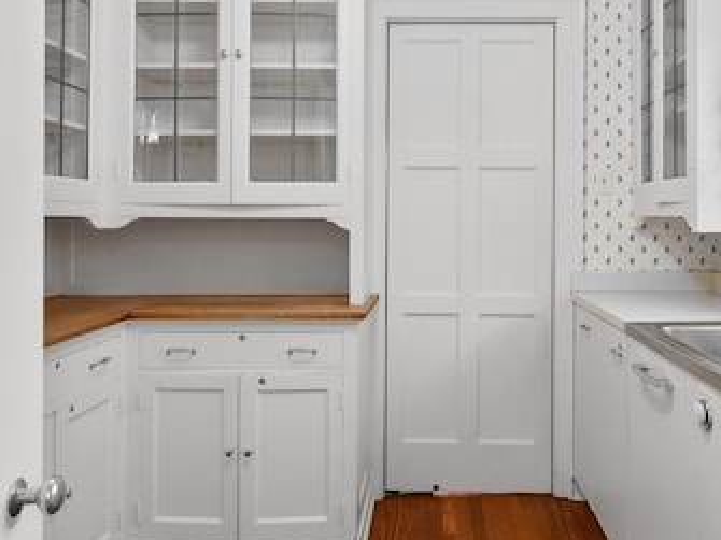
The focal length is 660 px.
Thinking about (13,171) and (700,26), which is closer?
(13,171)

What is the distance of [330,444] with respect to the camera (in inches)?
96.8

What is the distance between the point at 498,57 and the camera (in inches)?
113

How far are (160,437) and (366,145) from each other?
1.35m

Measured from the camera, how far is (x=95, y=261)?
10.1ft

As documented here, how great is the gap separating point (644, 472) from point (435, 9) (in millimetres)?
2058

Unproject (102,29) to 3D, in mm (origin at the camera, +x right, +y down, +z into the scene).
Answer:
(-949, -907, 2537)

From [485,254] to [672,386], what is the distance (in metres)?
1.37

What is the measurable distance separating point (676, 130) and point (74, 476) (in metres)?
2.35

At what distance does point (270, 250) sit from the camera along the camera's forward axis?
3.01m

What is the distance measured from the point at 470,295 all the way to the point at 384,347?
46 centimetres

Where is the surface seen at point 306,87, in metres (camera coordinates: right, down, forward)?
(-0.20, -0.71, 2.55)

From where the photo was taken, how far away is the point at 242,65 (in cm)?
252

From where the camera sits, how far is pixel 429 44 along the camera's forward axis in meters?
2.90

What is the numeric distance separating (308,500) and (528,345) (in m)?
1.16

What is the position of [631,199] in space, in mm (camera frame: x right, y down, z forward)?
(1222, -318, 2805)

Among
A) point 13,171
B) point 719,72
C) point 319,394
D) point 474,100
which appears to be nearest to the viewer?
point 13,171

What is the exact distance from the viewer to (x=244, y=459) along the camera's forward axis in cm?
248

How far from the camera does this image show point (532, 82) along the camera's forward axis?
2.85 m

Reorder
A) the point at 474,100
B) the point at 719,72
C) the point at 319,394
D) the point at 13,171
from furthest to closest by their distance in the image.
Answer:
the point at 474,100 > the point at 319,394 > the point at 719,72 > the point at 13,171

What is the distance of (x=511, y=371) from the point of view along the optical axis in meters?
2.99

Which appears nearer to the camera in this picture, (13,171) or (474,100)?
(13,171)
